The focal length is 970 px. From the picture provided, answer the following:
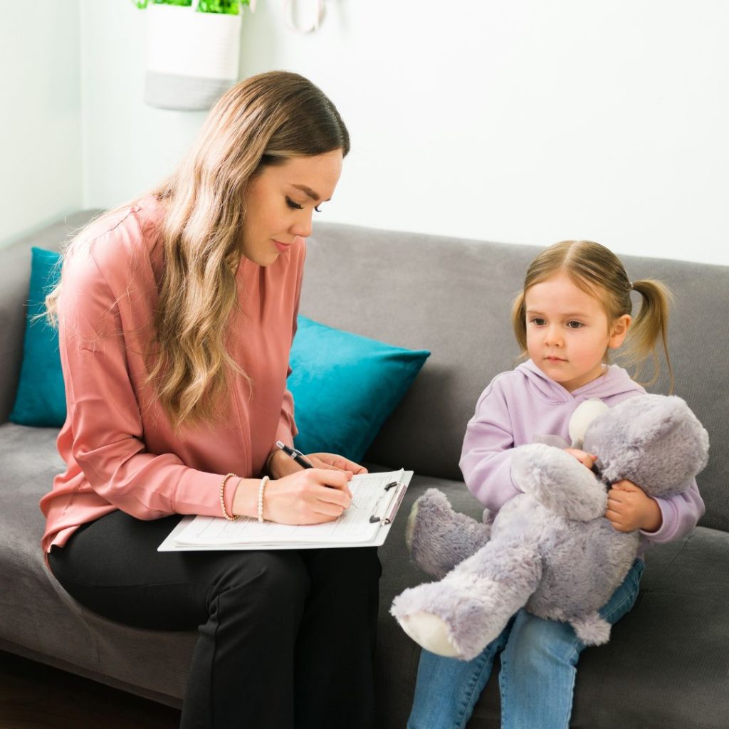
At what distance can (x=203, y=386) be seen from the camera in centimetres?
144

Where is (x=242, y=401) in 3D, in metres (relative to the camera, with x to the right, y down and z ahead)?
(-0.20, 0.06, 1.55)

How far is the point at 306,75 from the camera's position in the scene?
2.46 metres

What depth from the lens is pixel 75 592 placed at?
152 centimetres

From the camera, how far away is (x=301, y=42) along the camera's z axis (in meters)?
2.43

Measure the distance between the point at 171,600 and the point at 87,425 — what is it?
28 centimetres

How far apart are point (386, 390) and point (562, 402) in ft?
1.58

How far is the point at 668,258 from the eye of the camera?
2127 mm

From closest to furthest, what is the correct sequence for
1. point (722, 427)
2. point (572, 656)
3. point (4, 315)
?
point (572, 656) < point (722, 427) < point (4, 315)

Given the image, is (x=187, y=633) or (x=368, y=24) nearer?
(x=187, y=633)

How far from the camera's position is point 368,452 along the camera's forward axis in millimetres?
2109

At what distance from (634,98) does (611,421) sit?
966mm

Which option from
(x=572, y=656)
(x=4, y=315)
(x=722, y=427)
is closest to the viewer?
(x=572, y=656)

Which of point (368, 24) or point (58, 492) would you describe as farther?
point (368, 24)

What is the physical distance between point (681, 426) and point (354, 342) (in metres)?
0.82

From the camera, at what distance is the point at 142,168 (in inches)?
107

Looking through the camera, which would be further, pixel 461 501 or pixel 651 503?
pixel 461 501

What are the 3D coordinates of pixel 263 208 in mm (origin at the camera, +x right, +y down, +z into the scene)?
(-152, -232, 1447)

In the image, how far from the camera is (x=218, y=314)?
146 centimetres

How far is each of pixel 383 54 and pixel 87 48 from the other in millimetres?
897

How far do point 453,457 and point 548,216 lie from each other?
63 cm

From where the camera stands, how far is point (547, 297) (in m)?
1.55

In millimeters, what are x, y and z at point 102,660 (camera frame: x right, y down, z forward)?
(-444, 502, 1644)
